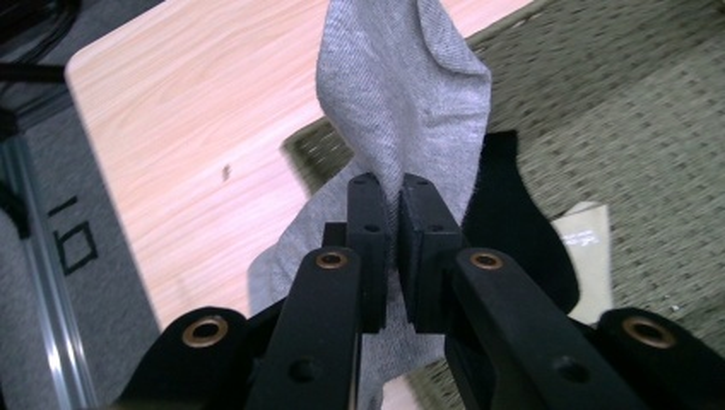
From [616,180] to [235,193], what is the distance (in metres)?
0.326

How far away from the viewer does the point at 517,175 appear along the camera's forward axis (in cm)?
29.9

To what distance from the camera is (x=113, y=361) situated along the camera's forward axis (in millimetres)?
981

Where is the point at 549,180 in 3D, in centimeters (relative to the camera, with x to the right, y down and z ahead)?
(15.3, -2.1, 30.3)

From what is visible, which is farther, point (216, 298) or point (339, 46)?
point (216, 298)

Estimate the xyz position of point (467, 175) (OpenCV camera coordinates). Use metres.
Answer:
(0.042, -0.012, 0.148)

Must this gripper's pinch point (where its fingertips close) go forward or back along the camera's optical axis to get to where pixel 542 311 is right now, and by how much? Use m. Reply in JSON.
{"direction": "back", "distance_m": 0.050}

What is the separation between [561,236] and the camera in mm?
277

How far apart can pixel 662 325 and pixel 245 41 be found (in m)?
0.407

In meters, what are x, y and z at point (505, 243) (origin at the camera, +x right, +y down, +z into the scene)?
(0.105, 0.028, 0.274)

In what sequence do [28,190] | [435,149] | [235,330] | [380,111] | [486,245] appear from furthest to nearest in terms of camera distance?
1. [28,190]
2. [486,245]
3. [435,149]
4. [380,111]
5. [235,330]

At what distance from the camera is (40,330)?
1023 mm

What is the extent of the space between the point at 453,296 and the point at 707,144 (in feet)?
1.113

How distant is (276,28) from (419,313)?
372 mm

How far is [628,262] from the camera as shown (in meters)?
0.282

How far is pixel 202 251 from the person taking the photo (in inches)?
13.16

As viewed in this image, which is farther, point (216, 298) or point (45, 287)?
point (45, 287)

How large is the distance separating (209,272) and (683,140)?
41.2 centimetres

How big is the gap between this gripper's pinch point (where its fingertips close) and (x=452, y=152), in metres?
0.049

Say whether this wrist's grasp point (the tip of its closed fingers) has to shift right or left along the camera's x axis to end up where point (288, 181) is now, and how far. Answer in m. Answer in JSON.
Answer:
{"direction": "left", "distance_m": 0.078}

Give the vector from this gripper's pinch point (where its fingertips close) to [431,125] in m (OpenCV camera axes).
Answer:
(0.017, -0.033, 0.035)

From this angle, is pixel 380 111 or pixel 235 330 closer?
pixel 235 330

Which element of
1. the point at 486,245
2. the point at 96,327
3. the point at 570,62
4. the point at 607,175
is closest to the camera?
the point at 486,245

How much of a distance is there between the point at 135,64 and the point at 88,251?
2.995ft

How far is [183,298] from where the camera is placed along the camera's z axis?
32.7cm

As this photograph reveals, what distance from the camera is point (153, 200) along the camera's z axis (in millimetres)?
352

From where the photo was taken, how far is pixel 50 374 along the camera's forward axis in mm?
991
